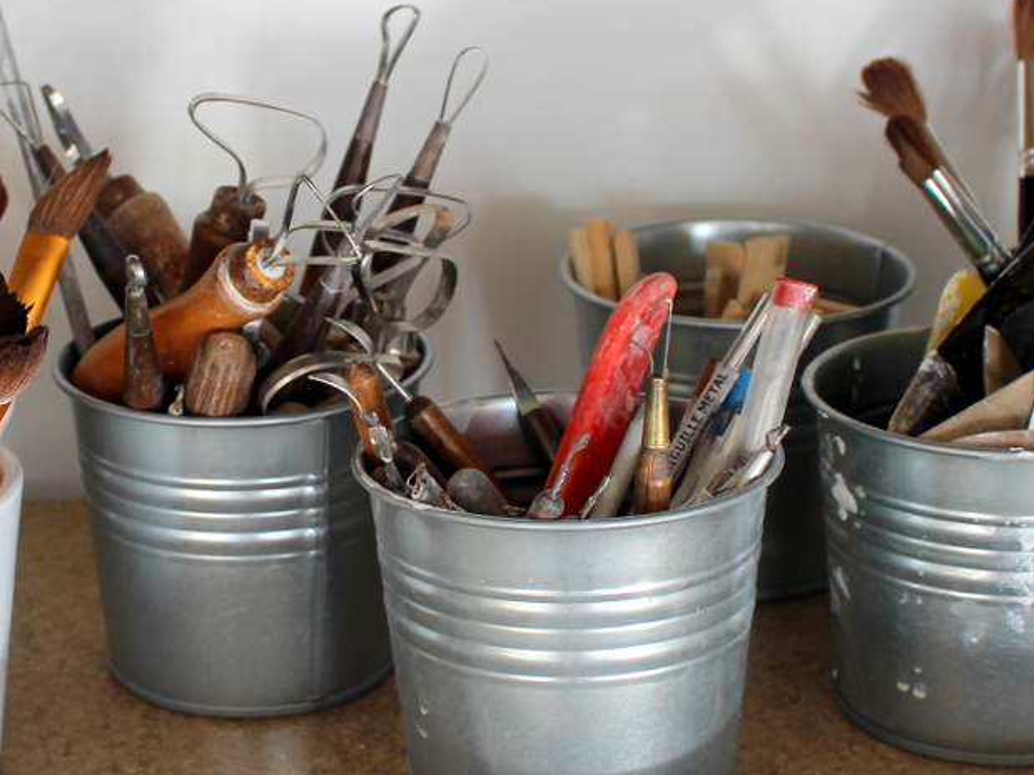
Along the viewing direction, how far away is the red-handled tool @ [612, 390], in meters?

Approximately 0.823 m.

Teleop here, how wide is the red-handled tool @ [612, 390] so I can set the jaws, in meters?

Approximately 0.020 m.

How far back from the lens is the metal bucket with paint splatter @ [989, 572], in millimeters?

Approximately 844 mm.

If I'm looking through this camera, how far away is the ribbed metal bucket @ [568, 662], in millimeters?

Approximately 789 mm.

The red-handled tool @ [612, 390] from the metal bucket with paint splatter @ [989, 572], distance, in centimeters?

Approximately 14.3 cm.

